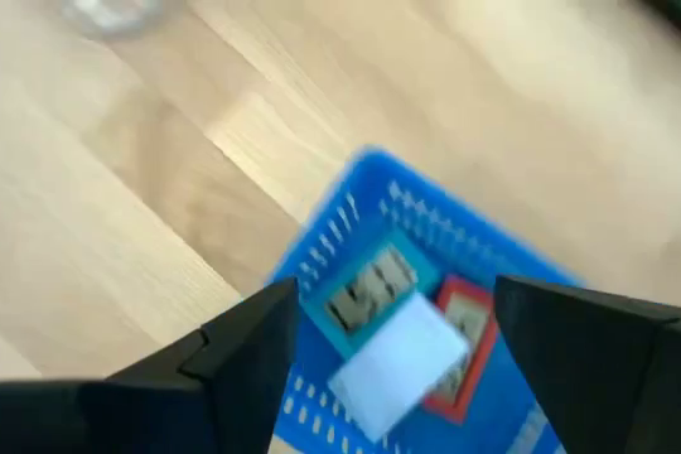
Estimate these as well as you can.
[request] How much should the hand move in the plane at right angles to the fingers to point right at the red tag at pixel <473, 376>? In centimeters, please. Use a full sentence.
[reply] The sideways and vertical offset from the gripper's axis to the red tag at pixel <473, 376> is 4.4 cm right and 8.4 cm down.
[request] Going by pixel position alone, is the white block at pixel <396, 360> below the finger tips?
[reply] Yes.
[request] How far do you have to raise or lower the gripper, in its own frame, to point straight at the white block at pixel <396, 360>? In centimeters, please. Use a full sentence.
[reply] The up/down move of the end effector in its own frame that lines it up with the white block at pixel <396, 360> is 6.6 cm down.
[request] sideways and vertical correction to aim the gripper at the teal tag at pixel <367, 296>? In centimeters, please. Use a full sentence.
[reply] Depth aside, aligning with the teal tag at pixel <367, 296> needs a move of 0.9 cm left and 4.9 cm down.
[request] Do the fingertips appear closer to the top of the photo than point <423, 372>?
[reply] Yes.
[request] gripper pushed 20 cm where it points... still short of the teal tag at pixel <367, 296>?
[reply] No
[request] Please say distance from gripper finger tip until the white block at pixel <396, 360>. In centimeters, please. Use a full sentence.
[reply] The Euclidean distance from the gripper fingertips to the white block at pixel <396, 360> is 8.7 cm.
